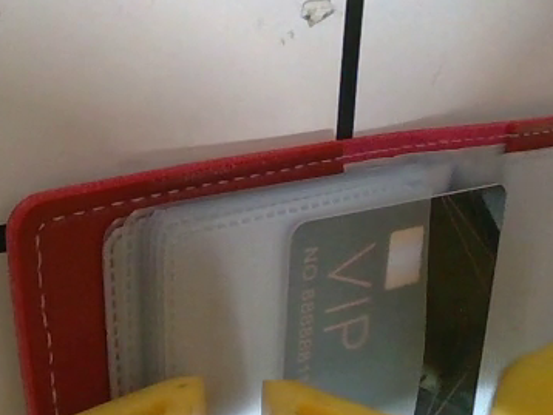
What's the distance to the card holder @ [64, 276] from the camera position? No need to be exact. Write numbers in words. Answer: three inches
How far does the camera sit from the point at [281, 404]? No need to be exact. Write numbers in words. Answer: three inches
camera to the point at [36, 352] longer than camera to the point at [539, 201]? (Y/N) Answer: N
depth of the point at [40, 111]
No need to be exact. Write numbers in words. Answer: three inches
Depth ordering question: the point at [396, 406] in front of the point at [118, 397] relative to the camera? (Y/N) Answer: N
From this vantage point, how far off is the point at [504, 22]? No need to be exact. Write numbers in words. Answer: five inches
